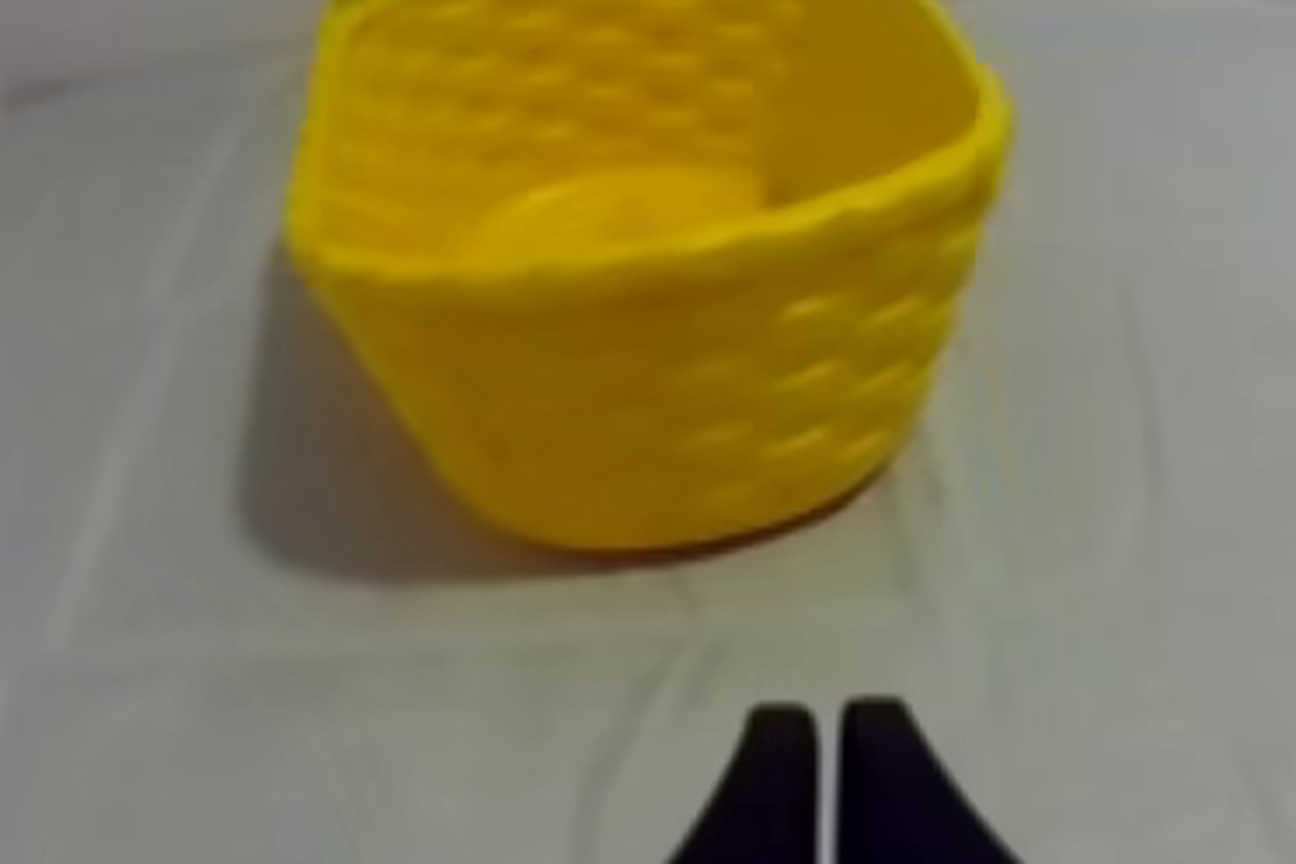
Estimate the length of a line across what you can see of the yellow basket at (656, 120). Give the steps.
True span: about 17.5 cm
Opposite edges: (287, 228), (977, 228)
Span in pixels = 977 - 287 = 690 px
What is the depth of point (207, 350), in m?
0.468
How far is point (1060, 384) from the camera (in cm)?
44.5
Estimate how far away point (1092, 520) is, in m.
0.396
